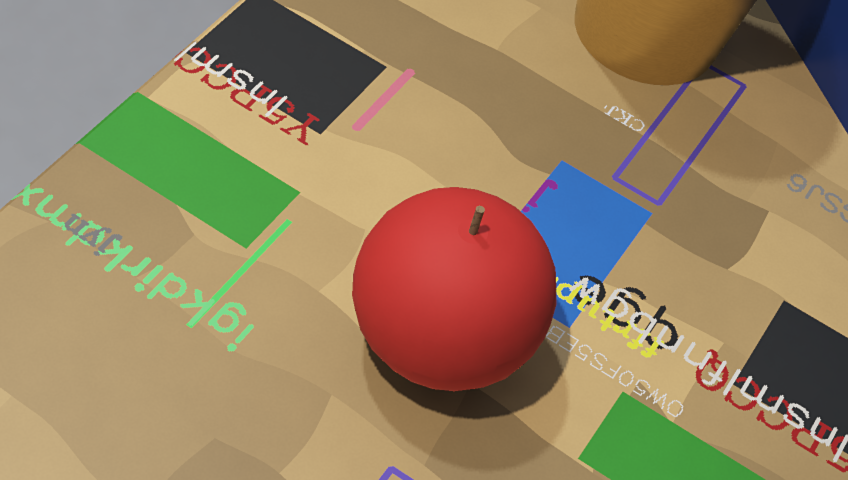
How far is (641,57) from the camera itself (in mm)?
541

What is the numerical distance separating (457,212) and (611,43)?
0.465 ft

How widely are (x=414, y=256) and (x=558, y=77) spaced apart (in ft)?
0.49

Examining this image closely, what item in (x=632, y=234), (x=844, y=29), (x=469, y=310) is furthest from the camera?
(x=844, y=29)

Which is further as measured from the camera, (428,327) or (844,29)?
(844,29)

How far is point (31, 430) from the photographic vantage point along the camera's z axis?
42.6 cm

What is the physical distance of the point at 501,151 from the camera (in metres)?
0.52

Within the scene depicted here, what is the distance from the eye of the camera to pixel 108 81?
59.86 inches

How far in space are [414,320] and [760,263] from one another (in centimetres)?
14.7

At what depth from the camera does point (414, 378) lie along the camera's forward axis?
0.44 meters

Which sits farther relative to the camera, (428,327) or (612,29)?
(612,29)

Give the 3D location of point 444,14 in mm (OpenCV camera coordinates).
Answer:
(7, -82, 557)

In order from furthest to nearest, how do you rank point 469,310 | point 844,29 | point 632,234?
point 844,29, point 632,234, point 469,310

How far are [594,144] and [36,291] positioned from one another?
197mm

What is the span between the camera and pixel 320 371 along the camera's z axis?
0.46 metres

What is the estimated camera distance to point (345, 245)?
1.590ft

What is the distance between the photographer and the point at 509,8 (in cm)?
56.5

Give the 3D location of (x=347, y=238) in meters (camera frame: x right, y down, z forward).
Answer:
(-0.024, 0.000, 0.487)

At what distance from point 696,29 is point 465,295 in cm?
16.2

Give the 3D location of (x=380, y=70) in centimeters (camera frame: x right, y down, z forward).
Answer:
(-1.5, -5.9, 53.4)

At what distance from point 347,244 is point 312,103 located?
60 mm

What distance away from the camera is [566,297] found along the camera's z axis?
487 millimetres

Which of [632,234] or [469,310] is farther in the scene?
[632,234]
